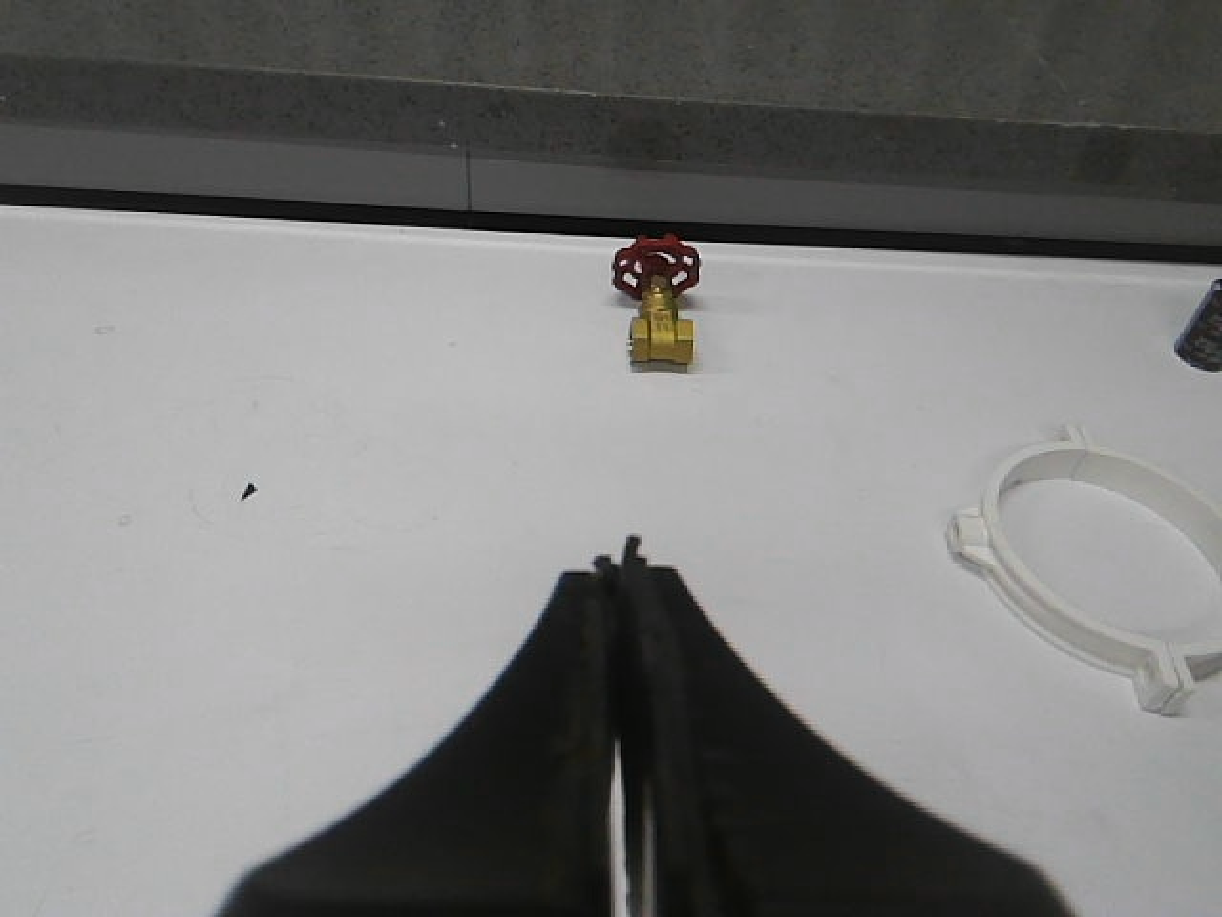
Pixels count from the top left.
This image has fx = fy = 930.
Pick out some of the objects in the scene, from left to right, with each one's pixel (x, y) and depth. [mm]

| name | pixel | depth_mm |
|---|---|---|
| brass valve with red handle | [653, 272] | 539 |
| white plastic ring | [1163, 673] | 376 |

